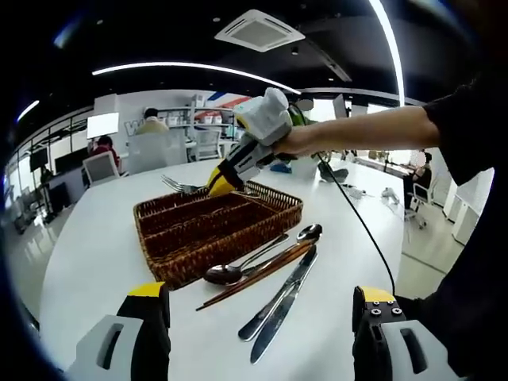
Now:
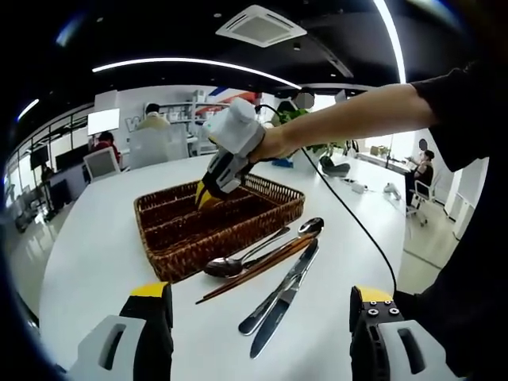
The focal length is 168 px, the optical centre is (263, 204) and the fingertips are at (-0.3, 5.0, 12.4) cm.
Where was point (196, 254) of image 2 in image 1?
[196, 262]
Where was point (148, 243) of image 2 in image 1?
[148, 250]
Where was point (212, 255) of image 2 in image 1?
[212, 262]
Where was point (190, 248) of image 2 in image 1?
[189, 256]
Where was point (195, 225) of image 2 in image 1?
[195, 233]
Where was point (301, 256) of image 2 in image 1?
[300, 262]
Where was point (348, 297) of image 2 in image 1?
[350, 297]
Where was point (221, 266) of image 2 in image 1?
[221, 273]
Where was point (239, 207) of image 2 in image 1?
[238, 214]
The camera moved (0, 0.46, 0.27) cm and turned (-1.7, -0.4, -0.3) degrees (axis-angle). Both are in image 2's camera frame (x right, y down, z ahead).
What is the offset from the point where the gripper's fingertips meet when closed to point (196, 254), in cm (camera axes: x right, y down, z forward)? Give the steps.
Same point in image 1: (196, 262)
Lens distortion: small
Without the rotation = (196, 262) rotated by (1.7, 0.4, 0.3) degrees = (198, 256)
Disparity in x = 198 - 196 = 2 px, too small to triangulate
Depth by eye ≈ 20.6 cm
Right of the camera ≈ -8.9 cm
Down from the camera ≈ 6.7 cm
Offset = (right, down, depth) - fingertips = (-8.9, 6.7, 20.6) - (-0.3, 5.0, 12.4) = (-8.6, 1.7, 8.2) cm
Would closing now pinch that exact spot? no
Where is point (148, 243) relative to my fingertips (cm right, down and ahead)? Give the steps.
Same point in image 1: (148, 250)
Lens distortion: too large to triangulate
Depth by eye ≈ 22.3 cm
Right of the camera ≈ -18.7 cm
Down from the camera ≈ 6.4 cm
Offset = (right, down, depth) - fingertips = (-18.7, 6.4, 22.3) - (-0.3, 5.0, 12.4) = (-18.4, 1.4, 9.9) cm
Would closing now pinch that exact spot? no
